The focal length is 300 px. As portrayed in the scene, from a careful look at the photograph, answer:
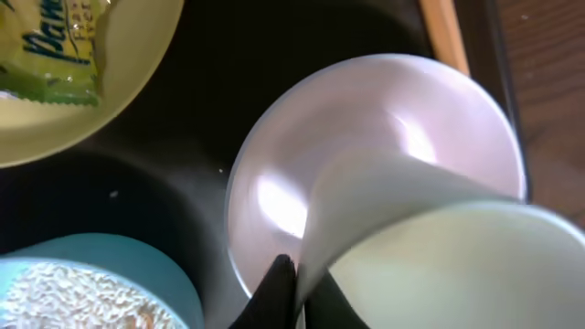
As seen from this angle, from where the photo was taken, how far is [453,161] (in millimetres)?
143

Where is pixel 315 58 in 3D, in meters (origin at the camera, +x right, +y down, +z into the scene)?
(0.010, -0.051, 0.142)

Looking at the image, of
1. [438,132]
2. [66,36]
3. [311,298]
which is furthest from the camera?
[438,132]

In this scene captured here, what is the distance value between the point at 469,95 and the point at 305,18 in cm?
7.8

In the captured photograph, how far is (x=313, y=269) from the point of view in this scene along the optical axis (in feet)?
0.255

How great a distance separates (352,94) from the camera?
140 mm

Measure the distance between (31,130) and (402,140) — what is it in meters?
0.170

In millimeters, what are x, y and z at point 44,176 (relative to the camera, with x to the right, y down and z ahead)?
(-117, 6, 137)

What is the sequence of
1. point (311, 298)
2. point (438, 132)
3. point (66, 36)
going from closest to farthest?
point (311, 298) < point (66, 36) < point (438, 132)

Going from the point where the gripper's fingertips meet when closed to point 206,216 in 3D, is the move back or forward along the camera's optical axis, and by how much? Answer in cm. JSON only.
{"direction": "forward", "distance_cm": 5.6}

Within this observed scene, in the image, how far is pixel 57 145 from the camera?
4.78 inches

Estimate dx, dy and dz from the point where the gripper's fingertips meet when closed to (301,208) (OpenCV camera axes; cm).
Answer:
(0.4, -1.1, 5.8)

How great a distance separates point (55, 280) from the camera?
0.142 metres

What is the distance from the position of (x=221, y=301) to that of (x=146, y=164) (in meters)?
0.083

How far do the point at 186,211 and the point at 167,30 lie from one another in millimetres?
83

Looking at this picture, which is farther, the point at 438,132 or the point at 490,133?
the point at 438,132

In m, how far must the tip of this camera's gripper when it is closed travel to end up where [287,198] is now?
0.058

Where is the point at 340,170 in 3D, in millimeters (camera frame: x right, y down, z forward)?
(22, 3, 146)

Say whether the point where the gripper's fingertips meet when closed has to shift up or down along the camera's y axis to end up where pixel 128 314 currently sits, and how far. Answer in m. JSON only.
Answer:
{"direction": "down", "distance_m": 0.040}

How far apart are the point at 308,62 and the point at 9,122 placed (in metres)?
0.134

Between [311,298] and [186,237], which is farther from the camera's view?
[186,237]

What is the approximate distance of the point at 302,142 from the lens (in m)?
0.146

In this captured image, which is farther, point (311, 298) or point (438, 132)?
point (438, 132)

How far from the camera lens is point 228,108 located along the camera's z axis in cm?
14.1

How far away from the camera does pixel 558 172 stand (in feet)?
0.570

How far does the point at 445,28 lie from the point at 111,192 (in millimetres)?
180

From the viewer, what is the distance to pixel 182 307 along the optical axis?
0.132 metres
